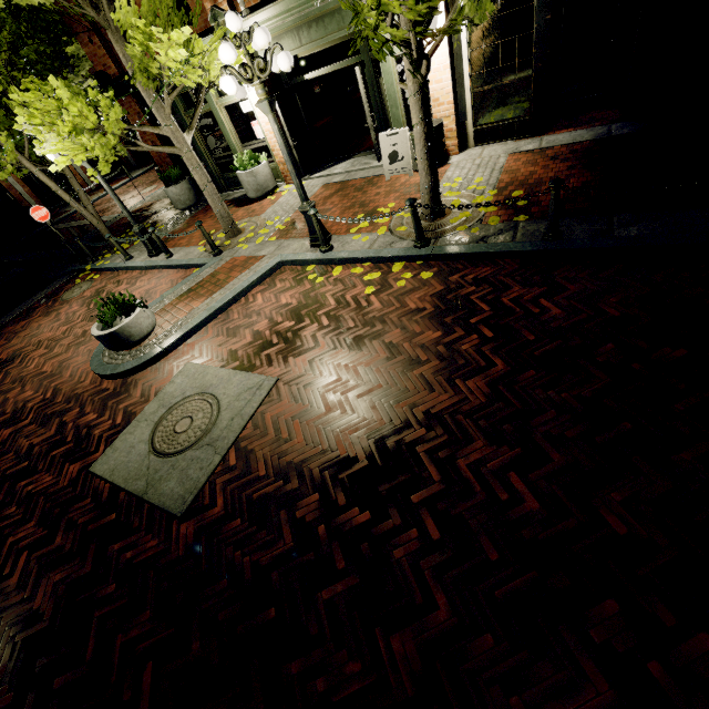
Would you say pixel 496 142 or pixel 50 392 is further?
pixel 496 142

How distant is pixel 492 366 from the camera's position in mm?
4113

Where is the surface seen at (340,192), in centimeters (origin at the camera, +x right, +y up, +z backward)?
(-37, 433, -945)

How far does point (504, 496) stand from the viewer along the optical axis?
3.09 m

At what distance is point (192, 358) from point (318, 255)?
310 cm

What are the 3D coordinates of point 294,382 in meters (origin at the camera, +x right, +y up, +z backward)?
(-0.84, -0.39, -4.93)

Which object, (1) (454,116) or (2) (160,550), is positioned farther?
(1) (454,116)

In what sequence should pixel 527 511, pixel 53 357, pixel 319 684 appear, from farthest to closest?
1. pixel 53 357
2. pixel 527 511
3. pixel 319 684

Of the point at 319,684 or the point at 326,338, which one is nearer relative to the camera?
the point at 319,684

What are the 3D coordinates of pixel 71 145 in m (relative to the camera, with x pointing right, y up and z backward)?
(-5.43, 4.00, -6.80)

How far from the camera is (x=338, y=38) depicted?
889cm

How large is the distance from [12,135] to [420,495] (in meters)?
15.2

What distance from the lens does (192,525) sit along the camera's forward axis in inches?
150

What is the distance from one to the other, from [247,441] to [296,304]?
2.80 meters

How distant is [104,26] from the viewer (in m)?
6.41

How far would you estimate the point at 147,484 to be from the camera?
4402 mm

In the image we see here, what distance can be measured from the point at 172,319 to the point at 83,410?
2.21m

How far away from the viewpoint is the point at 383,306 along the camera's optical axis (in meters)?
5.55

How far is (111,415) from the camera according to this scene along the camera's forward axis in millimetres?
5680

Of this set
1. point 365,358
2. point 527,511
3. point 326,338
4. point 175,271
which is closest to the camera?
point 527,511

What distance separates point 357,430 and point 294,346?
2.03 m

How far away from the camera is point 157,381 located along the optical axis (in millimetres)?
5969

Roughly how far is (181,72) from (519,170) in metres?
6.56
